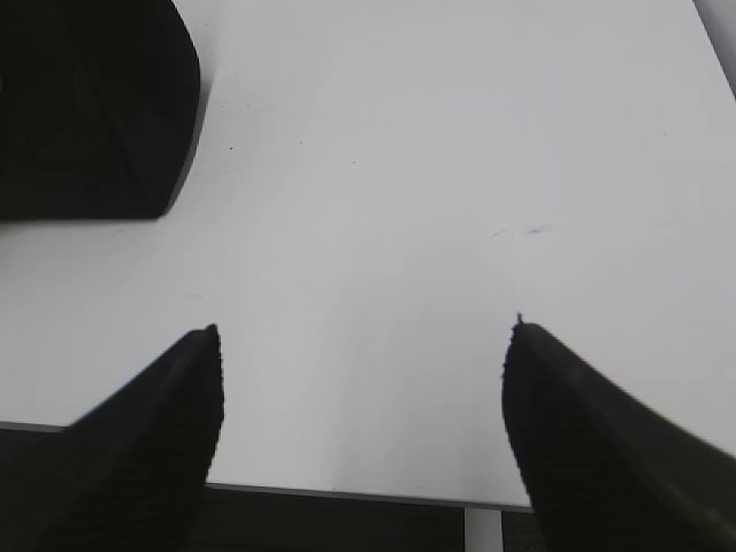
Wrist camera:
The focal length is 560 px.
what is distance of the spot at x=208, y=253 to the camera 15.2 in
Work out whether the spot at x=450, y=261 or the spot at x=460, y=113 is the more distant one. the spot at x=460, y=113
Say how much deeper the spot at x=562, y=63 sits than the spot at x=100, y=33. 6.1 in
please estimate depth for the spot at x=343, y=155 16.8 in
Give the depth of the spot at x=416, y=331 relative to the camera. 13.9 in
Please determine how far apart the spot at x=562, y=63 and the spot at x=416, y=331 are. 10.7 in
